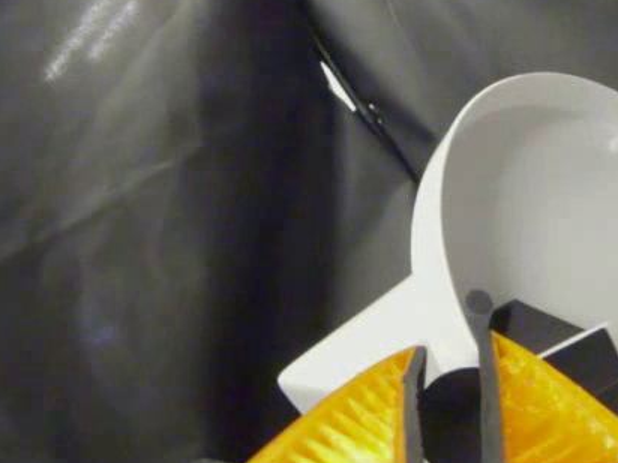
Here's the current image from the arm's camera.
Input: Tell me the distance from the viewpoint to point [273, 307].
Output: approx. 52.8 centimetres
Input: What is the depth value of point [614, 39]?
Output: approx. 46.1 centimetres
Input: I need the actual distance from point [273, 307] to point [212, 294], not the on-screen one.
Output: approx. 7.5 centimetres
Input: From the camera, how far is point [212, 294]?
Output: approx. 48.5 centimetres
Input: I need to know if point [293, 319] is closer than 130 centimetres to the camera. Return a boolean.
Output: true
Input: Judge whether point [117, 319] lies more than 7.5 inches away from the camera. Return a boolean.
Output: true
